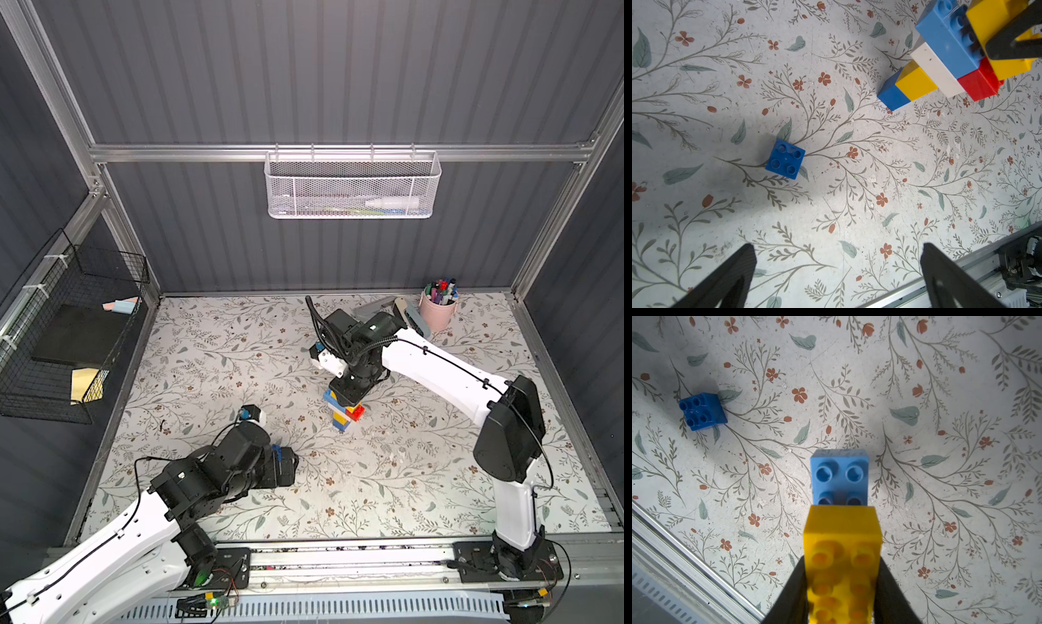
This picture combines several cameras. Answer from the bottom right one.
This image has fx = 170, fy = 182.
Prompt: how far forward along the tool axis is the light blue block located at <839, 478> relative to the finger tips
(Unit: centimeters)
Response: 1.5 cm.

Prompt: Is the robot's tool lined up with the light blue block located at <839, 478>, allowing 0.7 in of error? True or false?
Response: False.

